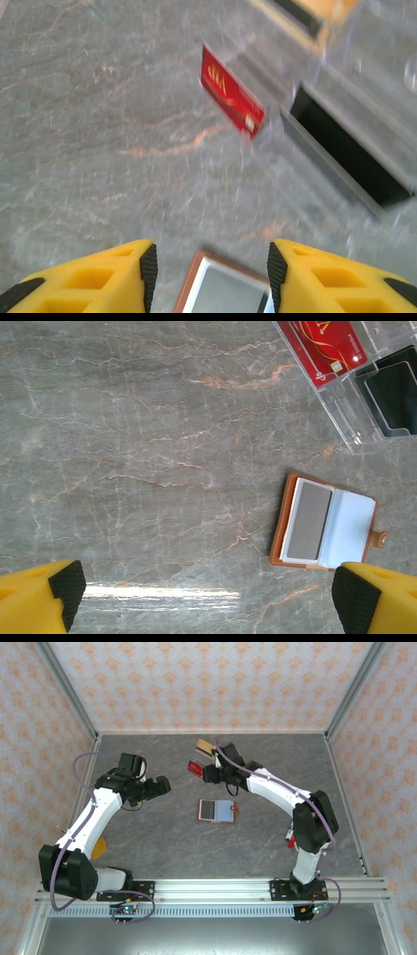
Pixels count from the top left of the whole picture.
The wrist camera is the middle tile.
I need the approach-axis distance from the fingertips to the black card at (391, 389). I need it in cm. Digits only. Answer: 21.5
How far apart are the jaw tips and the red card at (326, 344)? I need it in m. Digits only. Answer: 0.272
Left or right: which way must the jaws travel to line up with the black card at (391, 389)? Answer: right
